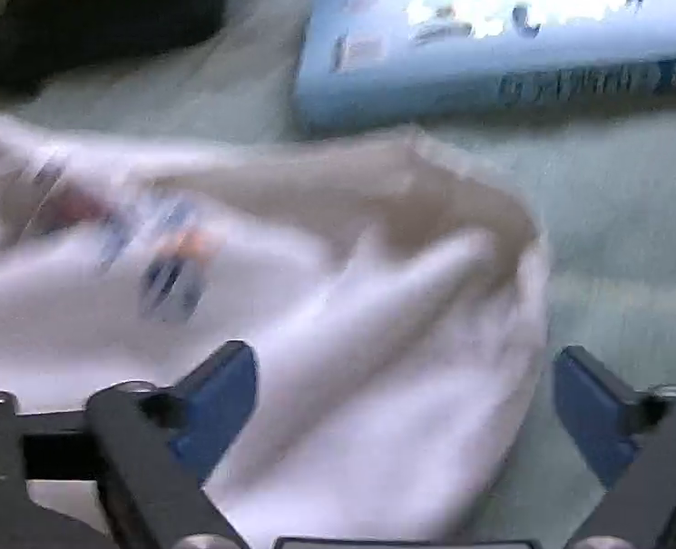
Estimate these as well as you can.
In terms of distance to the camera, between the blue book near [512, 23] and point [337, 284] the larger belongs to the blue book near [512, 23].
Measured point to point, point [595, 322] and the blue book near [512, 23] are 0.207 m apart.
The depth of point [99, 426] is 0.087 m.
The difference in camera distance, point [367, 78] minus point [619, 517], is 0.295 m.
